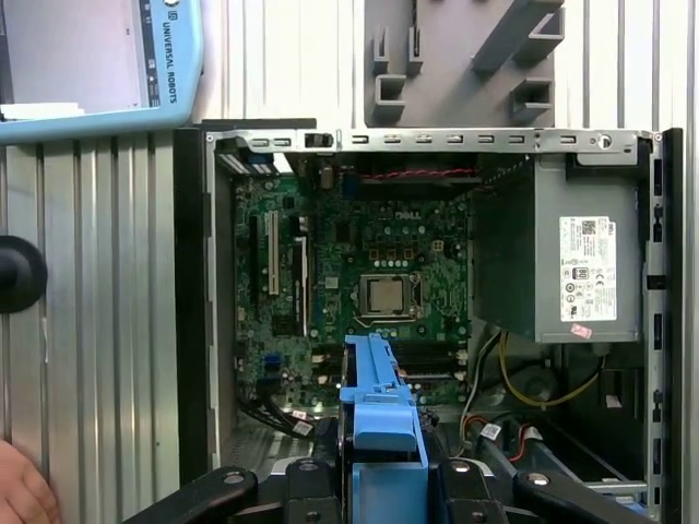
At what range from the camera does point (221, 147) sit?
310 millimetres

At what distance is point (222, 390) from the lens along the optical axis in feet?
1.332

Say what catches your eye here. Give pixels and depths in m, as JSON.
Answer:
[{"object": "blue rail", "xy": [382, 409], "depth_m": 0.136}, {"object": "processor socket", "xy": [390, 296], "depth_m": 0.450}]

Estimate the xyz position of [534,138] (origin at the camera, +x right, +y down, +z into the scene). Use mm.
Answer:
(130, -91, 302)

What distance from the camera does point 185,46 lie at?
16.65 inches

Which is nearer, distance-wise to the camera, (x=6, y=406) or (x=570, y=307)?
(x=570, y=307)

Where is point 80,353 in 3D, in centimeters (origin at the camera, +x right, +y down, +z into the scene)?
(-29.2, 9.3, 46.3)

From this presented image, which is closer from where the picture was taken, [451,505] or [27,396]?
[451,505]

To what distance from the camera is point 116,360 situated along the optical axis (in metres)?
0.464

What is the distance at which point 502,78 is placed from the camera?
1.528 ft

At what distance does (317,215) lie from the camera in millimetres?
451

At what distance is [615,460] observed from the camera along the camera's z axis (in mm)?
351

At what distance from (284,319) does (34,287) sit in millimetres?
270

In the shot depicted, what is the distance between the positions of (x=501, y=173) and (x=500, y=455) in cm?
24.3

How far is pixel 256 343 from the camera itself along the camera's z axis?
0.450 metres

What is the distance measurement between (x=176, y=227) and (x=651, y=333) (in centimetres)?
34.5

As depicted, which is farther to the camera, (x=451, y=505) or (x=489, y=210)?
(x=489, y=210)

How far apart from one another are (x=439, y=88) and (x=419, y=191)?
169 mm
